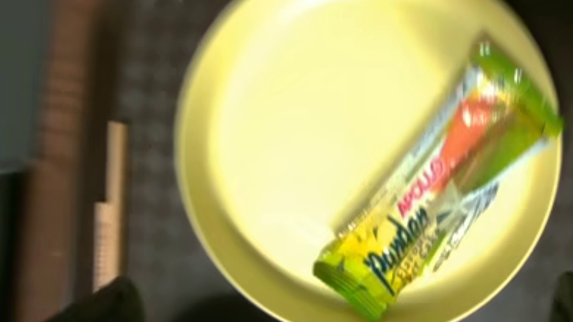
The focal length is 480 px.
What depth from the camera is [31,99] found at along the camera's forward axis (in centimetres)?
31.5

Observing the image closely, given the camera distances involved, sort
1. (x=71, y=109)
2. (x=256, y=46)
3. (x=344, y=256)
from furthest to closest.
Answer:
(x=71, y=109) > (x=256, y=46) > (x=344, y=256)

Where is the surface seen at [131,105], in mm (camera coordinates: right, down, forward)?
(-90, -33, 290)

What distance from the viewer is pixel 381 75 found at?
0.235 metres

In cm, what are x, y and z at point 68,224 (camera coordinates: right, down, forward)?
(-13.4, 3.9, 31.2)

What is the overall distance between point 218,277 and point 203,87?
0.343 ft

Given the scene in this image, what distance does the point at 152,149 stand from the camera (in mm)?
286

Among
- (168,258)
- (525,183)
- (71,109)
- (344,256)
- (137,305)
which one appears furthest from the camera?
(71,109)

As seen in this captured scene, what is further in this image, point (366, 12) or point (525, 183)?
point (366, 12)

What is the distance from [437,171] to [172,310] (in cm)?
17.1

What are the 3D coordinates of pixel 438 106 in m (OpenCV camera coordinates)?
(0.074, -0.026, 0.224)

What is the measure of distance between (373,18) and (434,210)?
0.098 m

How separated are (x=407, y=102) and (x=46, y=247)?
242 mm

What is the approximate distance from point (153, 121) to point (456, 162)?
0.564 feet

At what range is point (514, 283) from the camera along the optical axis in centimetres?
21.9

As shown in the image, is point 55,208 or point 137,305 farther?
point 55,208

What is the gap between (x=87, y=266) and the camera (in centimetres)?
30.5

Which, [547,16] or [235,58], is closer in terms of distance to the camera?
[547,16]

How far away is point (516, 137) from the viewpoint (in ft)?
0.656

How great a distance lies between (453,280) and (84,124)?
0.231 m

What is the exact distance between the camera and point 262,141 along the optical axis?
10.21 inches

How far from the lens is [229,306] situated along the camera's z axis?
10.70 inches

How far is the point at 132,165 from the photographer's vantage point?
29.1 cm
